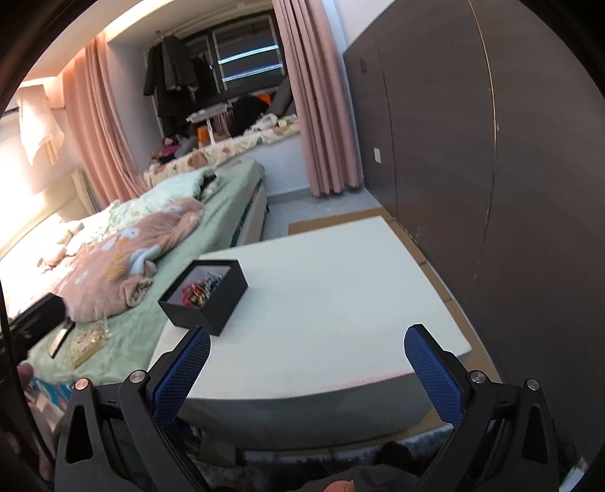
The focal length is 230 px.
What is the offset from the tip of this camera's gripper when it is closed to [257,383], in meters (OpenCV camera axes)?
(-0.057, 0.106, 0.114)

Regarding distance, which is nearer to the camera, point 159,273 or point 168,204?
point 159,273

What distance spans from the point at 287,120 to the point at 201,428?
193.9 centimetres

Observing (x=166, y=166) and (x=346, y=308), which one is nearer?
(x=346, y=308)

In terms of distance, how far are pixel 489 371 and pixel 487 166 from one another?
0.623 m

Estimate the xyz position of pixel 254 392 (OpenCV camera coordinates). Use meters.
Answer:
(-0.059, 0.149, 0.232)

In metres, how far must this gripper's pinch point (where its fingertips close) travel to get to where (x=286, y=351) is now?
0.168

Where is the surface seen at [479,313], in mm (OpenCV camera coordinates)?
(593, 180, 622)

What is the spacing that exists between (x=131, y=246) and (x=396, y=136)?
4.053ft

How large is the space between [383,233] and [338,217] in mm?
1120

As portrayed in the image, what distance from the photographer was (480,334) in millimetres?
616

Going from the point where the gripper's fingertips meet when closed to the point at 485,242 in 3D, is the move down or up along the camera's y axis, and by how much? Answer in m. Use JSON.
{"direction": "up", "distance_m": 0.093}

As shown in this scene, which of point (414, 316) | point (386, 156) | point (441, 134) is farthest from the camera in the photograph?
point (386, 156)

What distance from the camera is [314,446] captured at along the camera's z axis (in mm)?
402

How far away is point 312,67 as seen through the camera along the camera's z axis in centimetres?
122.6

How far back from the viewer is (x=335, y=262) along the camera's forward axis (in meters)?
0.408

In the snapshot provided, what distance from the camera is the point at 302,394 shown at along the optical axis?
221 millimetres

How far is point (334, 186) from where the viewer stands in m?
1.785

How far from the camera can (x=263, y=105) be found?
1966 millimetres

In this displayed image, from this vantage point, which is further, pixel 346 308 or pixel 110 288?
pixel 110 288

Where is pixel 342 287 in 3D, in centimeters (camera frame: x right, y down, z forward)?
(5.7, 4.0, 35.3)

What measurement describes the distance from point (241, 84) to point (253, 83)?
5.53 inches

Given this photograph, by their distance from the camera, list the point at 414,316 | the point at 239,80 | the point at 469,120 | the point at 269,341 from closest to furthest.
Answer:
the point at 414,316 < the point at 269,341 < the point at 469,120 < the point at 239,80

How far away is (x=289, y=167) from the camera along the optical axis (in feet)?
6.012

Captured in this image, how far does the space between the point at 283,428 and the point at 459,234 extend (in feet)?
2.596

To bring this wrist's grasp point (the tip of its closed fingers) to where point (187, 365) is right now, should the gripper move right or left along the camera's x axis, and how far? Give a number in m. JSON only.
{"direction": "left", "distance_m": 0.050}

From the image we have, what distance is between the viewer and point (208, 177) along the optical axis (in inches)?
42.78
